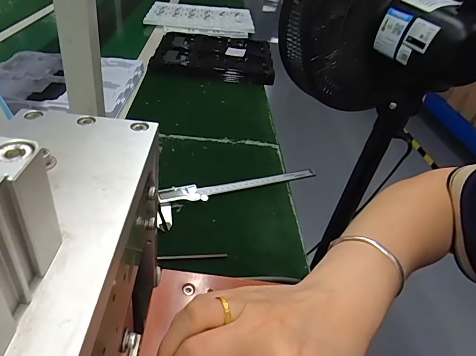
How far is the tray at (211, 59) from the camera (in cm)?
99.8
